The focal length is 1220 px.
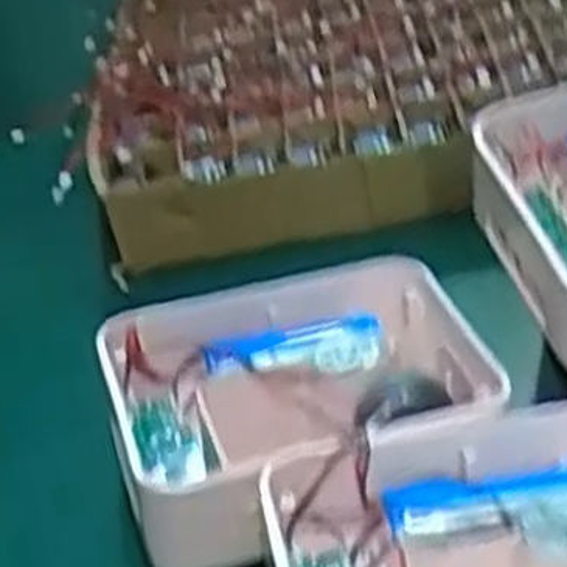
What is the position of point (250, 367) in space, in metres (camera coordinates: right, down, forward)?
(-0.011, 0.029, 0.432)

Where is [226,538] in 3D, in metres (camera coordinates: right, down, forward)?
(-0.018, 0.079, 0.385)

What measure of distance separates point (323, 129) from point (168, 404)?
181mm

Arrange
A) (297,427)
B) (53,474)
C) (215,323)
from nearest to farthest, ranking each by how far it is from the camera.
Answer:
(297,427)
(215,323)
(53,474)

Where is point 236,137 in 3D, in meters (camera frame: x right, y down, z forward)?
(-0.022, -0.068, 0.572)

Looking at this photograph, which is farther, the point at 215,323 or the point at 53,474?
the point at 53,474

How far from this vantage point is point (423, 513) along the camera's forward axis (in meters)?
0.364

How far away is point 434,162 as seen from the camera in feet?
1.775

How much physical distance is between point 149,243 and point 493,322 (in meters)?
0.163

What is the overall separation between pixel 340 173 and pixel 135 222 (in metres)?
0.098

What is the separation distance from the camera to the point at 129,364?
0.433 m

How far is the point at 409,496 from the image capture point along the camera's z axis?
369mm

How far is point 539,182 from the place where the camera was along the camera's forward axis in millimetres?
421

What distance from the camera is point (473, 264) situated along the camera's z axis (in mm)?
521

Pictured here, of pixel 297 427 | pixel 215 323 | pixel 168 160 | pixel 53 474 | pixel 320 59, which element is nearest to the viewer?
pixel 297 427

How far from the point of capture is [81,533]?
21.00 inches

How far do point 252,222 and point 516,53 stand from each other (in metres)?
0.161

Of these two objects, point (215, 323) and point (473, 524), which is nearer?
point (473, 524)

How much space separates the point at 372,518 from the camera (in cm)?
36.7

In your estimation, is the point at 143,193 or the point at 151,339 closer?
the point at 151,339

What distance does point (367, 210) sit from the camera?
1.810 feet

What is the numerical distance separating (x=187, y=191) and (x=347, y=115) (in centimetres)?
8.3

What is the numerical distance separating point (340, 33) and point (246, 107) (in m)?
0.078
